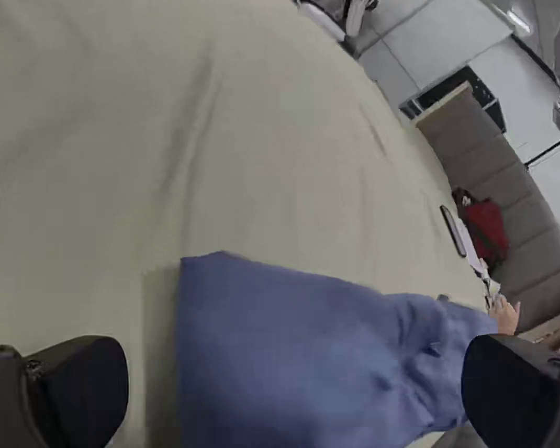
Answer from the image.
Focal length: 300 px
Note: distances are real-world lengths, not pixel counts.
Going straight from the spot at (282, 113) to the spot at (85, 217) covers 0.251 m.
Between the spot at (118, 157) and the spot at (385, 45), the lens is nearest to the spot at (118, 157).
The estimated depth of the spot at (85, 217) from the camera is 0.121 m.
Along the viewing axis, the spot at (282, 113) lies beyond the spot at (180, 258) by 0.172 m.
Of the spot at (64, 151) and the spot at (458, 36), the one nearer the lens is the spot at (64, 151).
